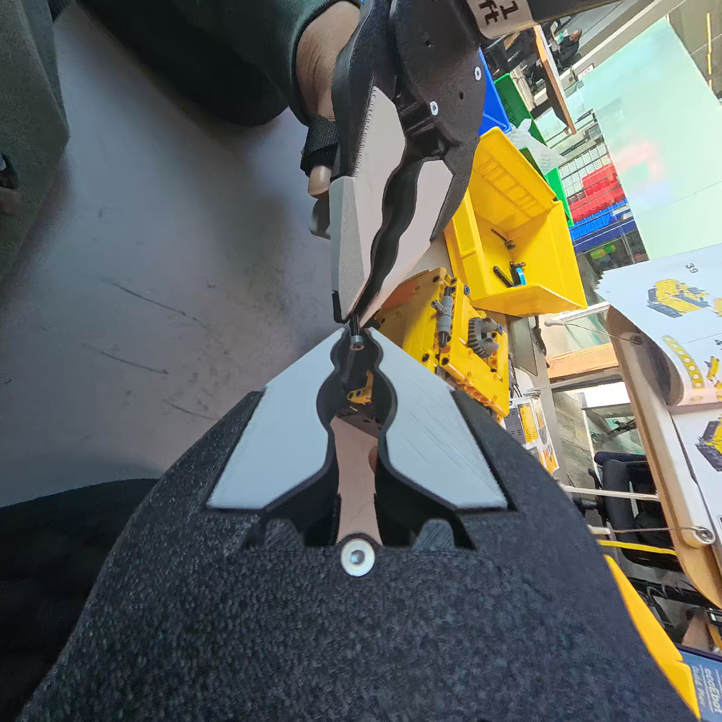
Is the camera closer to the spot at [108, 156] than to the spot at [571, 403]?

yes

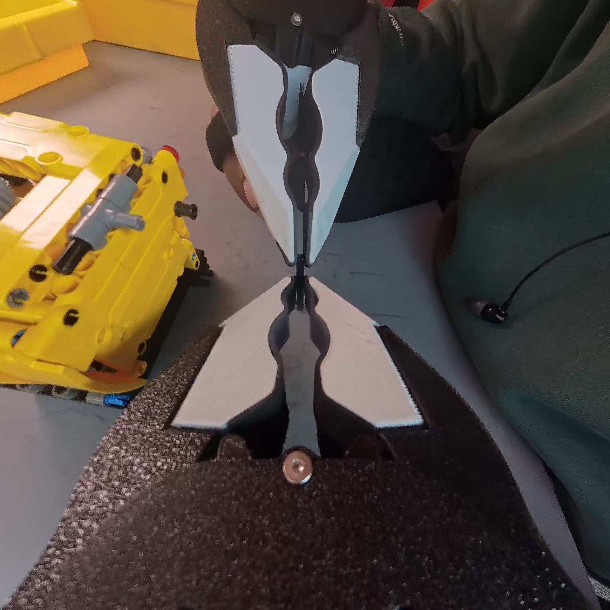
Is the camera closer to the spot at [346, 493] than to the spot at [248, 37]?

yes

